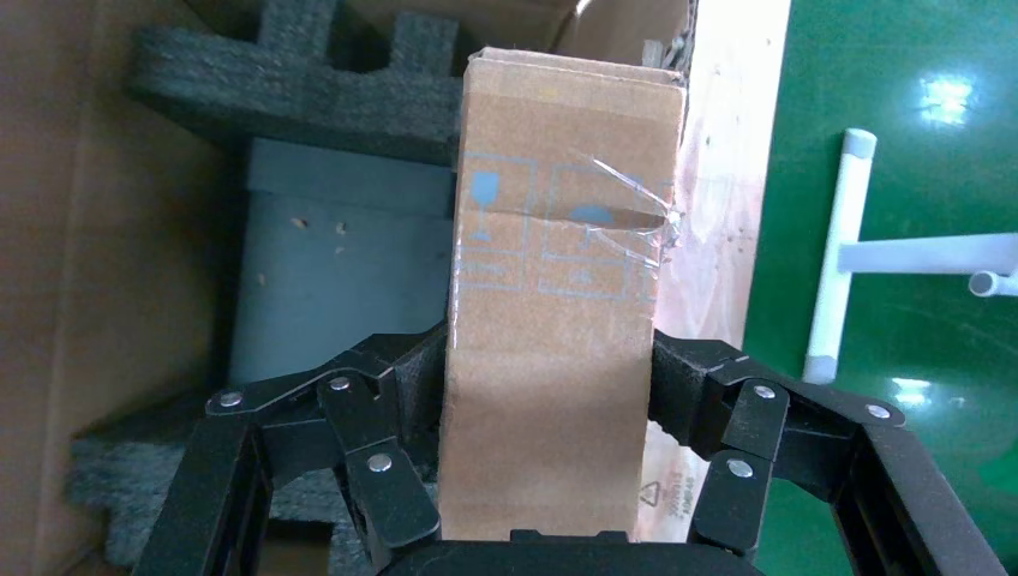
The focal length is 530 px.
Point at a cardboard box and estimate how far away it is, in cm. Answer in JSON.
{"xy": [570, 120], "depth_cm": 12.4}
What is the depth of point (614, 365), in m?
0.130
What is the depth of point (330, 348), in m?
0.443
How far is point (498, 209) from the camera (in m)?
0.124
